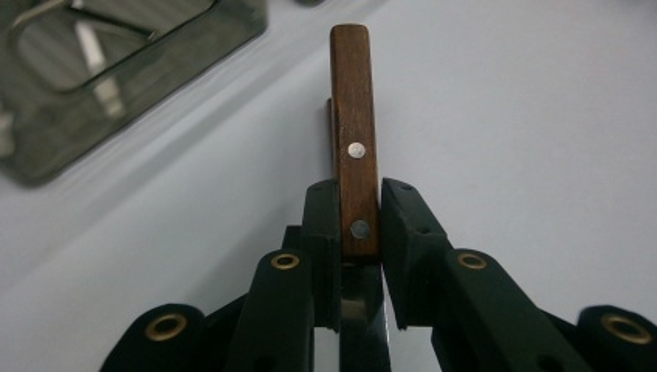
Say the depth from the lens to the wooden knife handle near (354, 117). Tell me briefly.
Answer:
0.096 m, roughly.
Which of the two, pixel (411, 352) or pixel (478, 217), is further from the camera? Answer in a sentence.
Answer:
It would be pixel (478, 217).
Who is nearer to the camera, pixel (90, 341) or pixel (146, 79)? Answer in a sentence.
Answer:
Pixel (90, 341) is the nearer one.
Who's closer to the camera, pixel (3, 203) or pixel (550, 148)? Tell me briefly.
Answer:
Closer: pixel (3, 203)
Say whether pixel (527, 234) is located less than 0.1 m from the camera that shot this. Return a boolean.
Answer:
False
